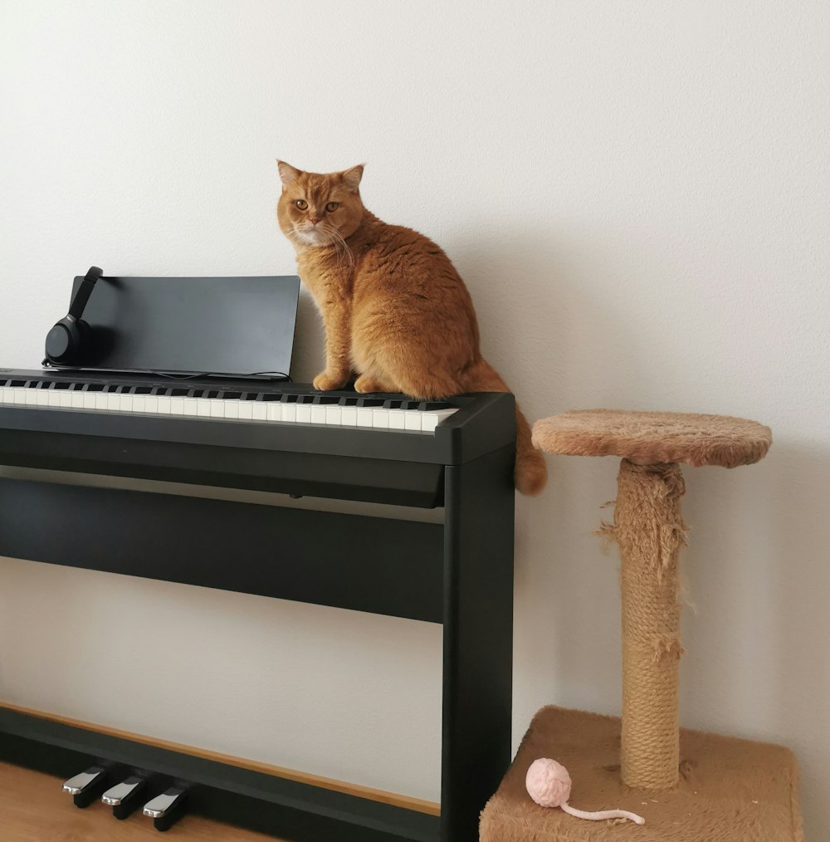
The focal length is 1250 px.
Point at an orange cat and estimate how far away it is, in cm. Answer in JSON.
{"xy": [388, 302], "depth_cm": 179.9}
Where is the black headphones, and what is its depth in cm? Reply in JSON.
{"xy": [72, 326], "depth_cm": 210.5}
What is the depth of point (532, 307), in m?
1.923
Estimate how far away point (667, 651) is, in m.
1.670
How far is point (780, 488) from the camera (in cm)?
180.8
